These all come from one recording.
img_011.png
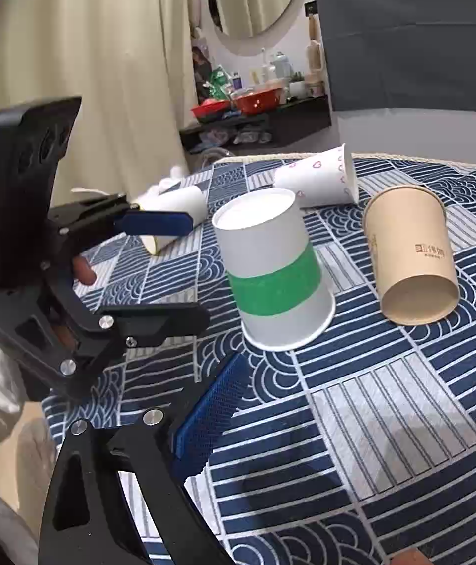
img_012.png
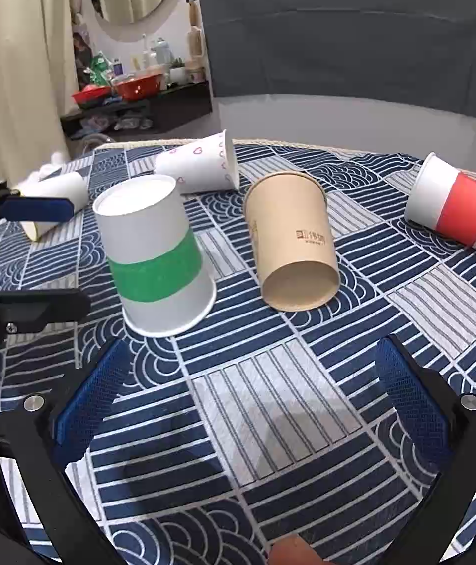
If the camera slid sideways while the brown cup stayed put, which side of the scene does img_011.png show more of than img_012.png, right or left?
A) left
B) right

A)

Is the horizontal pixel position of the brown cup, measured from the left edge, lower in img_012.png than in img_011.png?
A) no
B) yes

B)

